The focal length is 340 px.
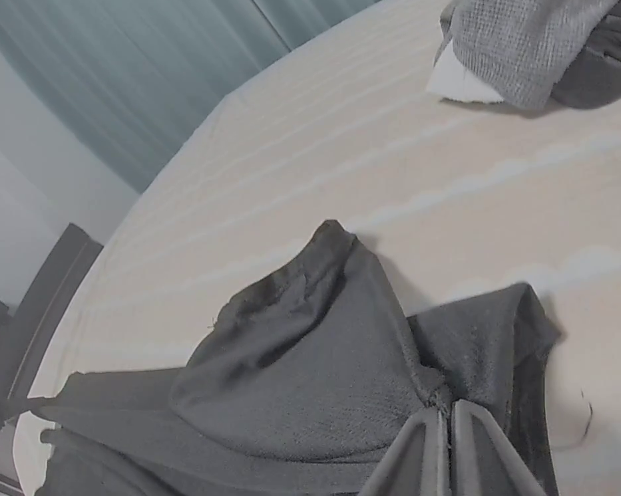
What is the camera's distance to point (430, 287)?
0.17 meters

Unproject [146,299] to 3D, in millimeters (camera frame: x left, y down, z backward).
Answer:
(223, 68, -475)

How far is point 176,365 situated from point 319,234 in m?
0.19

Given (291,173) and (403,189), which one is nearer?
(403,189)

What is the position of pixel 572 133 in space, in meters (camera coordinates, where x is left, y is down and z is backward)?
(-0.151, -0.070, -0.157)

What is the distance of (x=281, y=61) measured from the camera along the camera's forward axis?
116.2 cm

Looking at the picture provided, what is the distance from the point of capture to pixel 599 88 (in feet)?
0.48

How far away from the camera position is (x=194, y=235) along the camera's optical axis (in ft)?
1.59

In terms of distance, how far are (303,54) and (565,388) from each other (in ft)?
3.52

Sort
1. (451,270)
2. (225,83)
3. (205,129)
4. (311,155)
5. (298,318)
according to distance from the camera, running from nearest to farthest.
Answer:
(451,270)
(298,318)
(311,155)
(205,129)
(225,83)

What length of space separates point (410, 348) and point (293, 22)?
5.181ft

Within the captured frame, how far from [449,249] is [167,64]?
6.484 feet

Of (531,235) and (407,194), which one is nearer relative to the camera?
(531,235)

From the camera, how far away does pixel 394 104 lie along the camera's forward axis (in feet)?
1.09

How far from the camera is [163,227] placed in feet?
2.15

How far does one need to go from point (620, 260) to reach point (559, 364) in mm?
53

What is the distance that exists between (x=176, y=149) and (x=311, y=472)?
2.33 metres

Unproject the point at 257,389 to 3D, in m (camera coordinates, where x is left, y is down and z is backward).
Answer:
(0.033, 0.079, -0.196)

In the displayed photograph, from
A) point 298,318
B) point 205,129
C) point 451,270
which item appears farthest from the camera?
point 205,129

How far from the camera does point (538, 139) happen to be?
173 millimetres

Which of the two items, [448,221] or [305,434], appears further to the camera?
[448,221]

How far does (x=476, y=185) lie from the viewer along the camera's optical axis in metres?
0.19

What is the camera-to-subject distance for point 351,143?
1.104 feet
